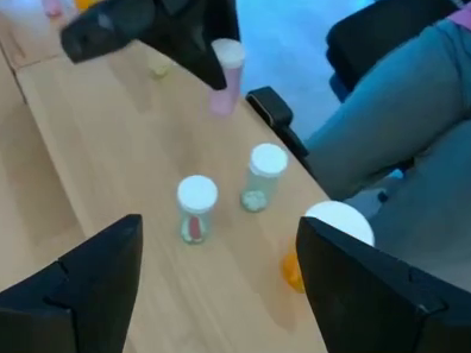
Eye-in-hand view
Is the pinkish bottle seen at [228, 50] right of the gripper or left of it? Right
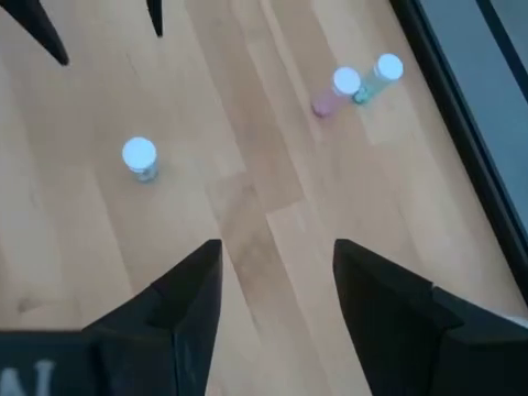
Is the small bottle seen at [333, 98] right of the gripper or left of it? Right
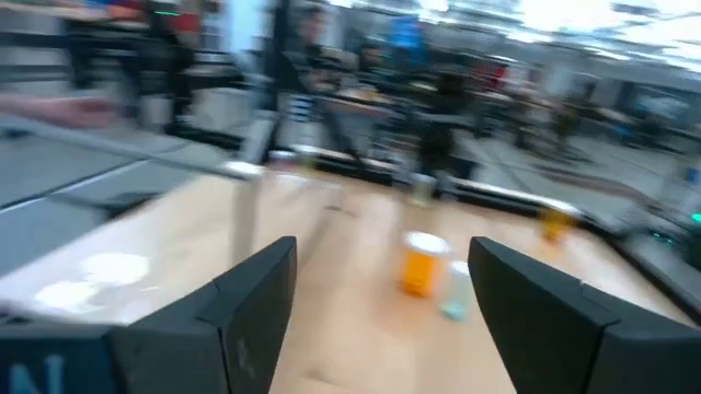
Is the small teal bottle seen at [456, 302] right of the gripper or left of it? Right
